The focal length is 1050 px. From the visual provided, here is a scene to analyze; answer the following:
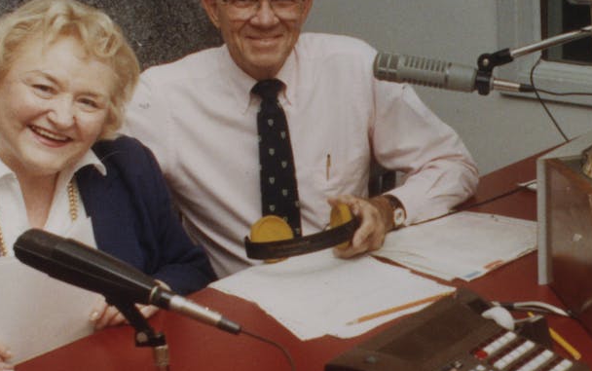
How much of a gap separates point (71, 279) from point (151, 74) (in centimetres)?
123

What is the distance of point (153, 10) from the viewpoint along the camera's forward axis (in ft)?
10.1

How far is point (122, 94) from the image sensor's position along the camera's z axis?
6.05 feet

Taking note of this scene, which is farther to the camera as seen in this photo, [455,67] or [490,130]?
[490,130]

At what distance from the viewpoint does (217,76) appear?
2391mm

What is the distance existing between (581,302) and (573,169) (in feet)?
0.71

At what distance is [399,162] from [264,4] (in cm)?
48

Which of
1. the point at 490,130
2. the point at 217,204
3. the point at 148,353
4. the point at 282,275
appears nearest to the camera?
the point at 148,353

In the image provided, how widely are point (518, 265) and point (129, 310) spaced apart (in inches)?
30.9

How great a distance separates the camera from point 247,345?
1565mm

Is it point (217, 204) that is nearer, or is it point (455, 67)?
point (455, 67)

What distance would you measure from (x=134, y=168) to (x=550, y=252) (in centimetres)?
74

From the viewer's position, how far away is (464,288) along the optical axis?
158 cm

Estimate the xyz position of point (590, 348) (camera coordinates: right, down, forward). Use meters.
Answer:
(0.42, 0.23, 1.46)

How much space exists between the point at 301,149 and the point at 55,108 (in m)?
0.81

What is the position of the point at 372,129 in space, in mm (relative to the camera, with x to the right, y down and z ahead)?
(181, -130, 2481)

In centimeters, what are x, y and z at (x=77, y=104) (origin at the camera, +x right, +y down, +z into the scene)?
(-34, -13, 173)

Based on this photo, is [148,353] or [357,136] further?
[357,136]

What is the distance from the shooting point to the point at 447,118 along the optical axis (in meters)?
3.14

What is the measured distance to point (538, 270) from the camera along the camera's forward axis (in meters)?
1.73

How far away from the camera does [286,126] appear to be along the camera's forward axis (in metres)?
2.37

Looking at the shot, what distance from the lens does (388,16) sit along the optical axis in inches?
124

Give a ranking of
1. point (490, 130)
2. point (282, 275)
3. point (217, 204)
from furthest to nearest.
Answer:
1. point (490, 130)
2. point (217, 204)
3. point (282, 275)
